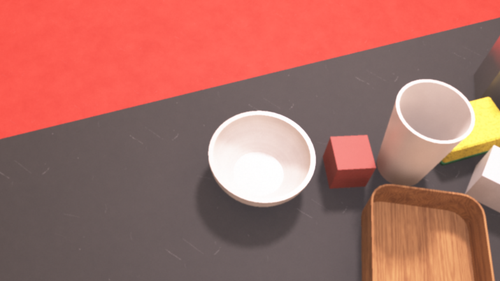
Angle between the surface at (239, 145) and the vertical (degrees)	46
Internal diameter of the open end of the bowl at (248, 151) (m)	0.107
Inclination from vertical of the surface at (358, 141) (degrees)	90
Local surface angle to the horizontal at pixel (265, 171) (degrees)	0
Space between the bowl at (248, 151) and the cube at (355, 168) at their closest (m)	0.022
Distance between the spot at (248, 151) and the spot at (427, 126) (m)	0.205
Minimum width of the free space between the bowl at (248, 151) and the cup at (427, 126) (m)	0.079
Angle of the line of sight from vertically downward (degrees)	34
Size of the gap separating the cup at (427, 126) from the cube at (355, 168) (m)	0.015
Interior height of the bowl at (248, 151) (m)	0.041
